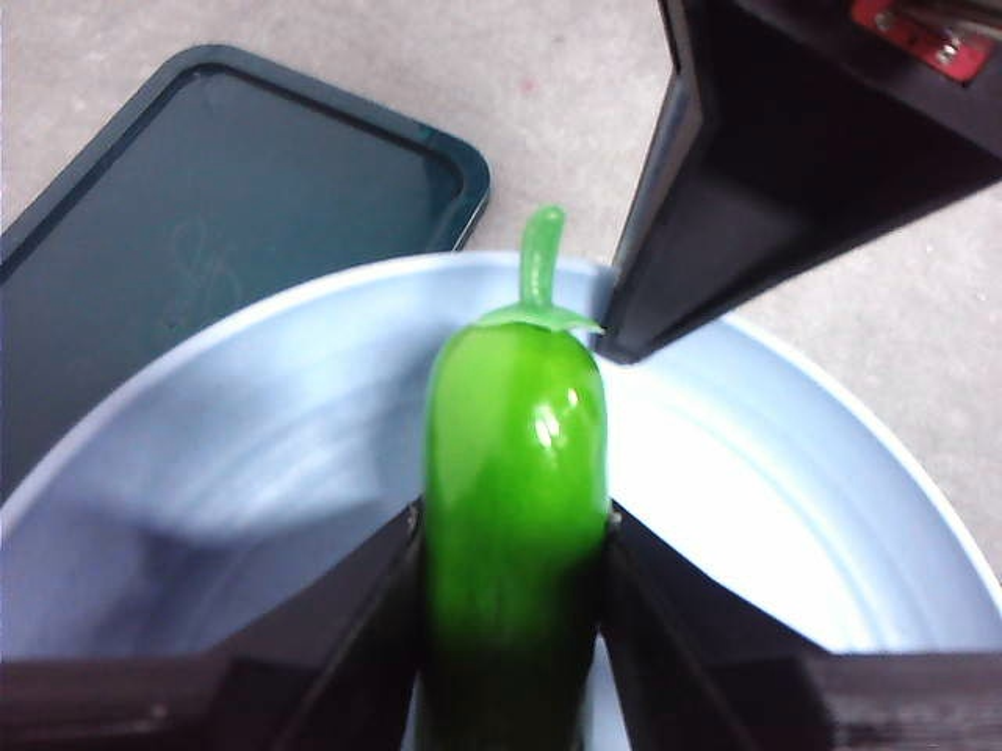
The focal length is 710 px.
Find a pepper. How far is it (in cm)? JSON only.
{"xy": [517, 499], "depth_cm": 10.2}
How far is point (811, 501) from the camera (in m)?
0.19
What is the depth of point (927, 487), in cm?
17.2
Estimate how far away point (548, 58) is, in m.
0.36
